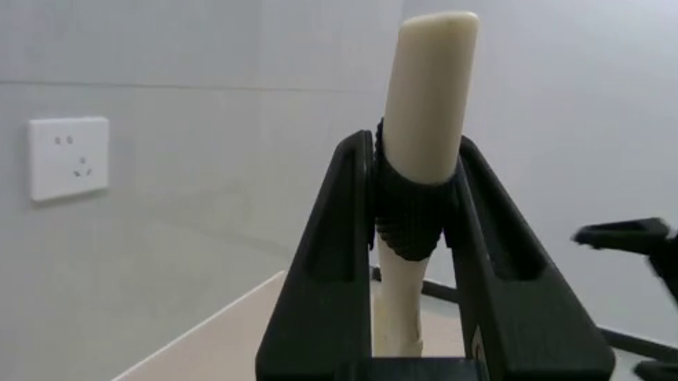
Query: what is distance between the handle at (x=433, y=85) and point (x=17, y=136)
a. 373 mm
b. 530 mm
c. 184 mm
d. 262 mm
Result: b
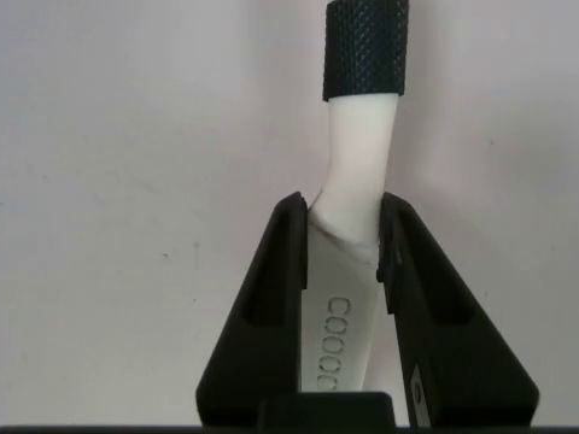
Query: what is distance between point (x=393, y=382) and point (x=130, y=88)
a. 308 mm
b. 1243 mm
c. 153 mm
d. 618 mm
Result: c
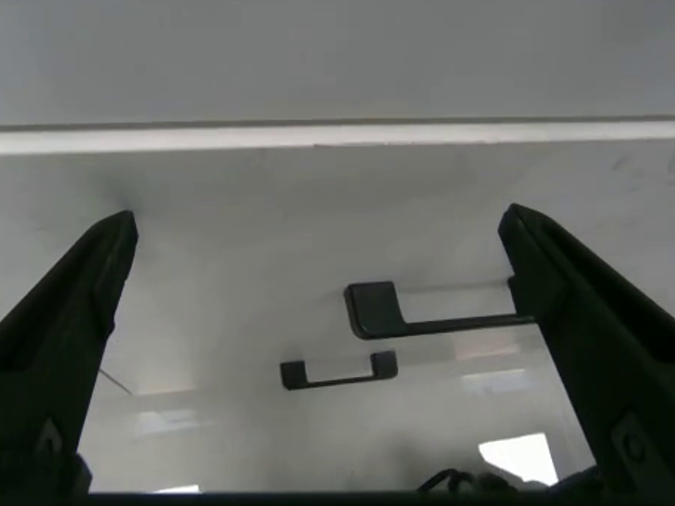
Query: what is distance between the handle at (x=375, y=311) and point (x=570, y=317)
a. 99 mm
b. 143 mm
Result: a
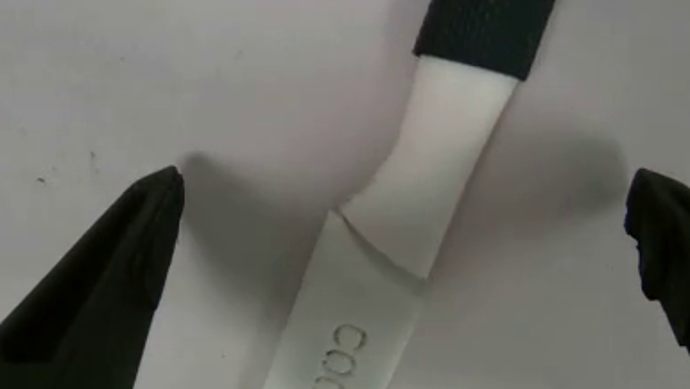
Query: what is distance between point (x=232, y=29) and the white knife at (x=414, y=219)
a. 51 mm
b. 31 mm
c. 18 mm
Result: a
